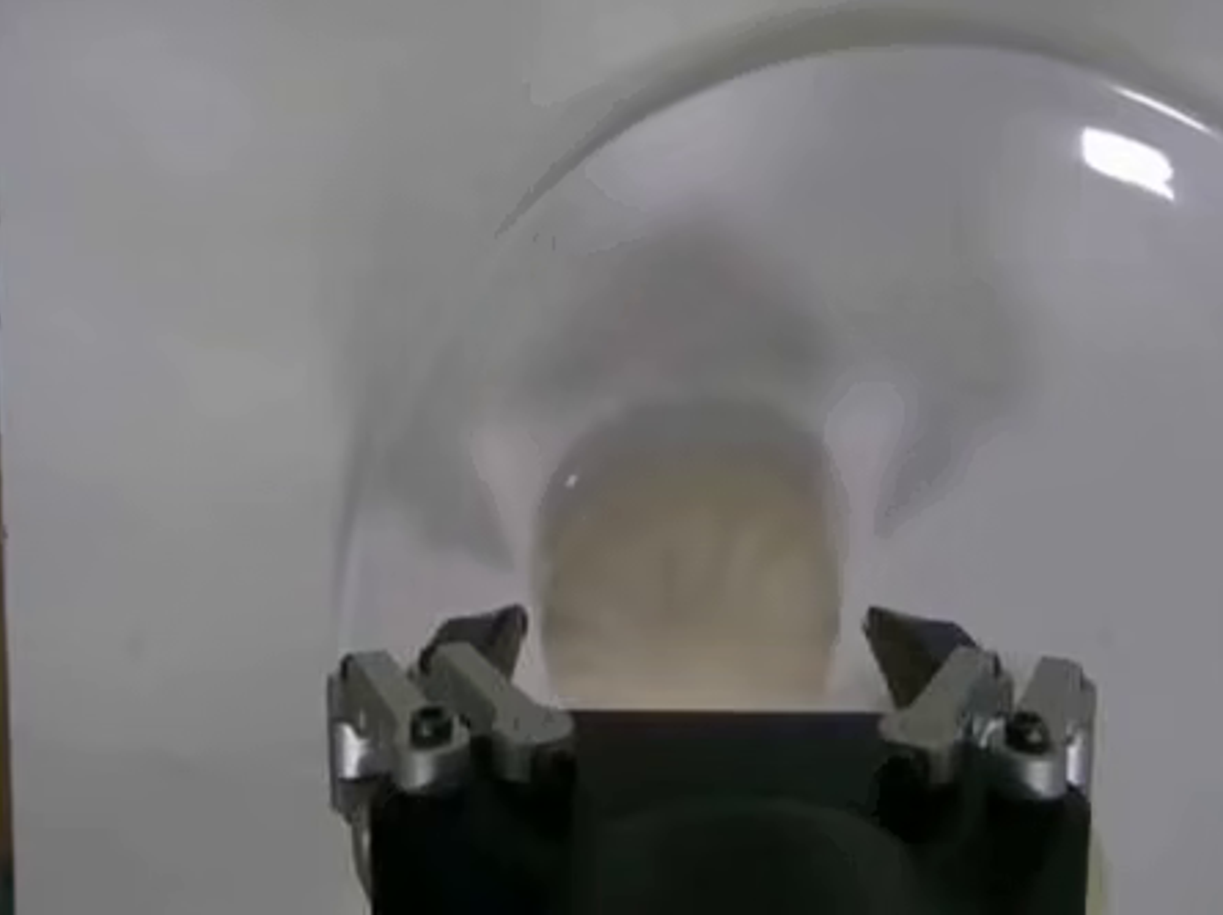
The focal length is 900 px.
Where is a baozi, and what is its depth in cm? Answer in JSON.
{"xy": [688, 564], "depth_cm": 25.1}
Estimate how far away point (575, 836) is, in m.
0.131
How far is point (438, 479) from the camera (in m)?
0.247
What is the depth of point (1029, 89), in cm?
25.4
